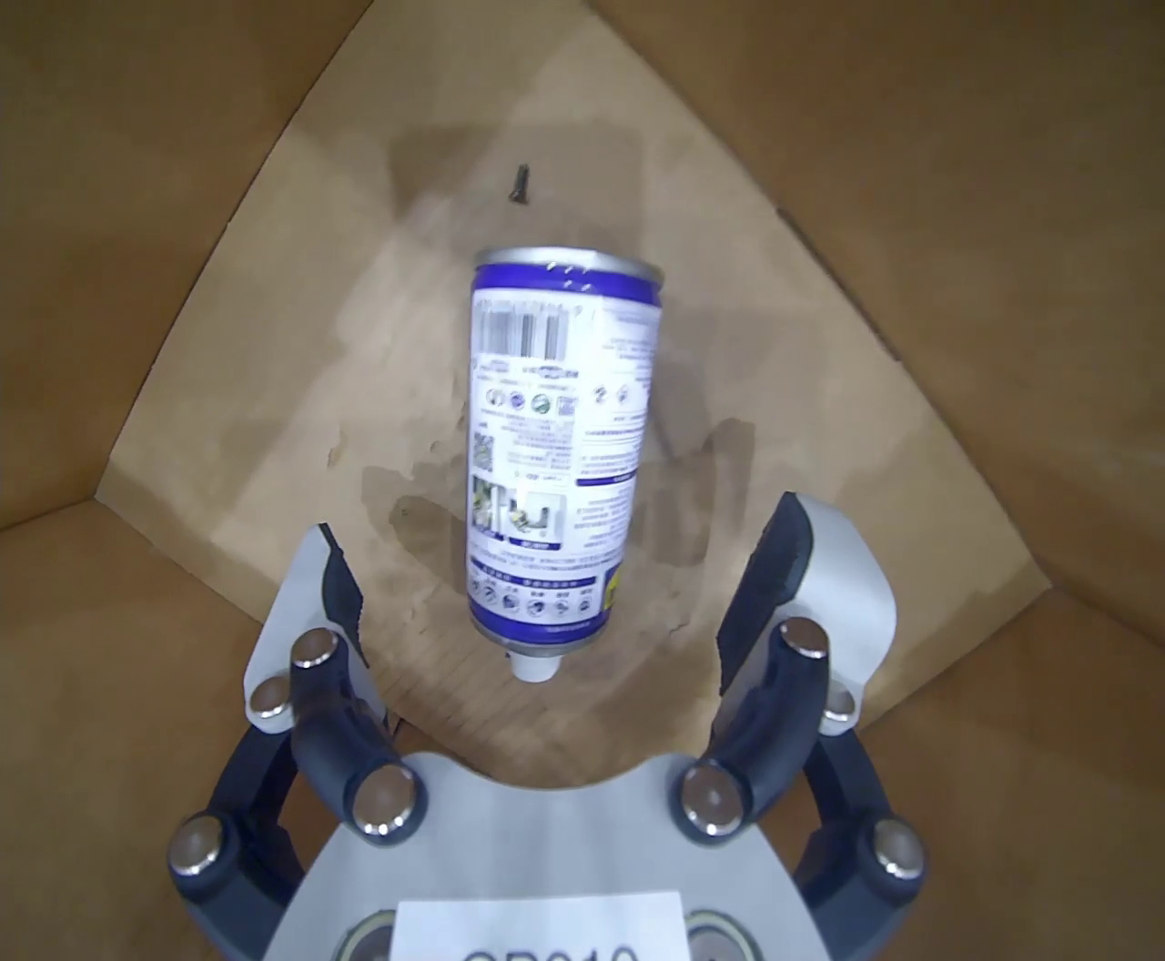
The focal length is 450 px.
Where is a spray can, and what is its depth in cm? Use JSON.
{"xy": [559, 427], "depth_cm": 9.4}
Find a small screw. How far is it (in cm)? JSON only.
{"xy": [522, 183], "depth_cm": 12.0}
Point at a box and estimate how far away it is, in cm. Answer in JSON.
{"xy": [184, 274], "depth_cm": 12.4}
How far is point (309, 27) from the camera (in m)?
0.097
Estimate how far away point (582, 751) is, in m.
0.184
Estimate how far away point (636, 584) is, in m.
0.160
